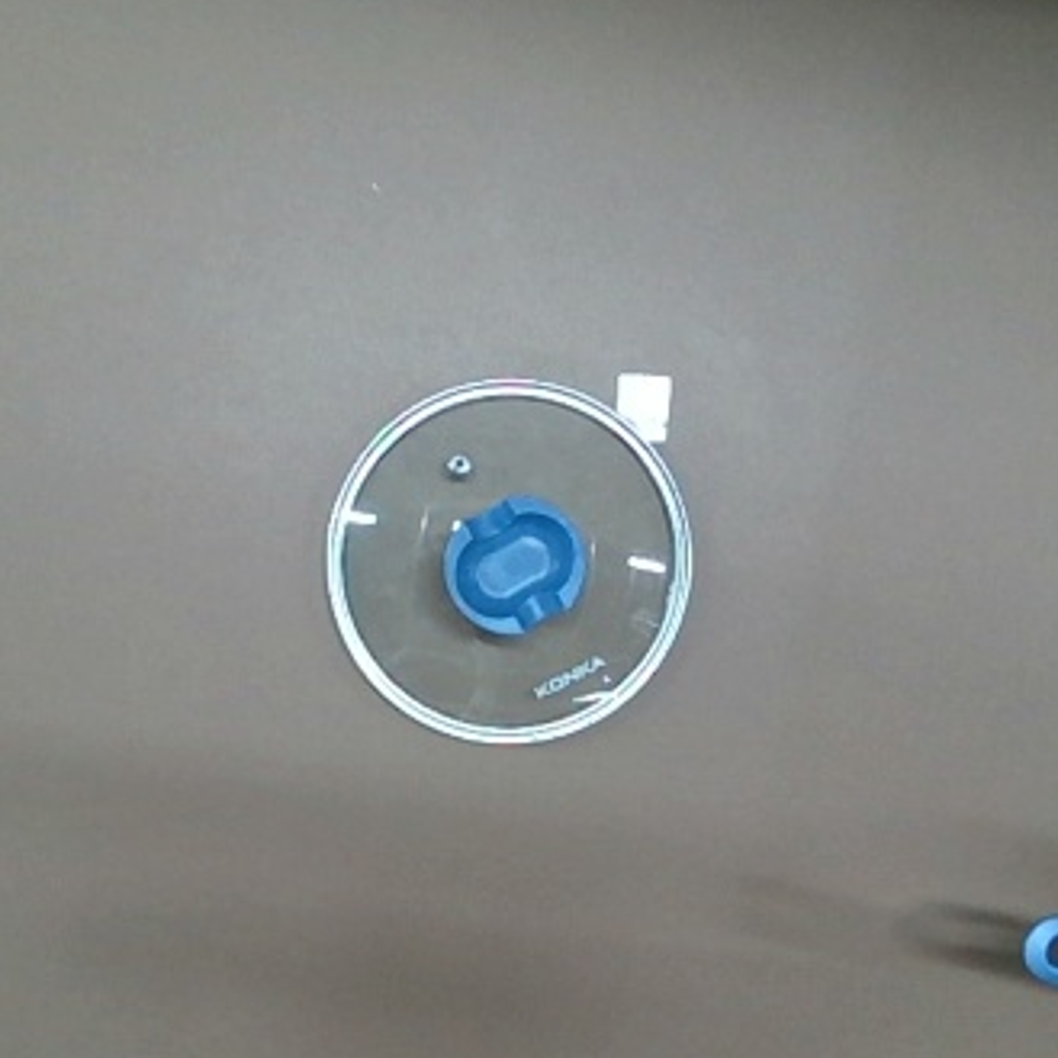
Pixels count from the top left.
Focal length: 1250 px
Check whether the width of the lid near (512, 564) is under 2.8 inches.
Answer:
No
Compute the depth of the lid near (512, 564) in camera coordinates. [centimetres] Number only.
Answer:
54.0
